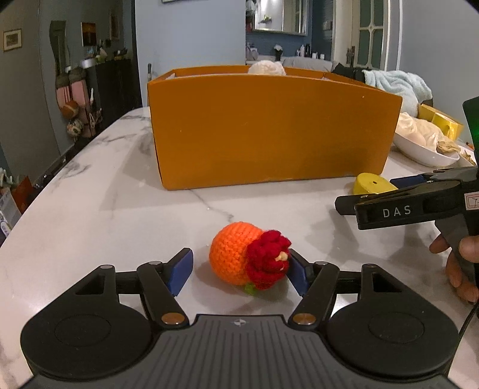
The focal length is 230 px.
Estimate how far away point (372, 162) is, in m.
0.247
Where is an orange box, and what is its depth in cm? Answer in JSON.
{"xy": [227, 126], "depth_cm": 19.0}
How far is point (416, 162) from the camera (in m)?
0.310
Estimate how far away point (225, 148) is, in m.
0.203
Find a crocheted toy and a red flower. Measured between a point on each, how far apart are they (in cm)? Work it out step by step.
Crocheted toy: at (251, 257), depth ~ 11.4 cm
Red flower: at (268, 253), depth ~ 11.0 cm
Difference in the image plane ~ 0.9 cm
Depth difference = 11.4 - 11.0 = 0.4 cm
Total distance = sqrt(difference in the image plane**2 + depth difference**2) = sqrt(0.9**2 + 0.4**2) = 1.0 cm
